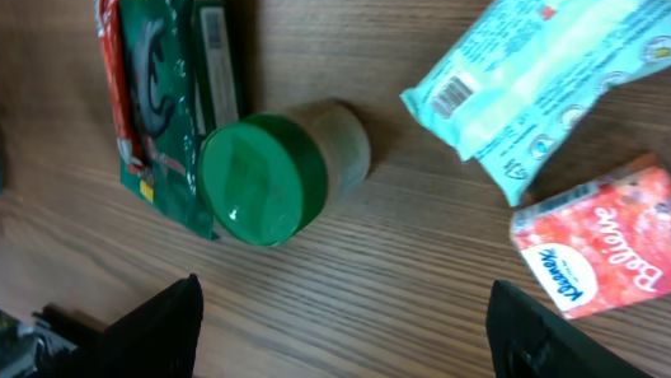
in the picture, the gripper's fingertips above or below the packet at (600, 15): below
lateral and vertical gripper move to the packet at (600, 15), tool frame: right 0.10 metres and up 0.05 metres
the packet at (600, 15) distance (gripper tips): 0.15 metres
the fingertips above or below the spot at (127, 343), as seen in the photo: above
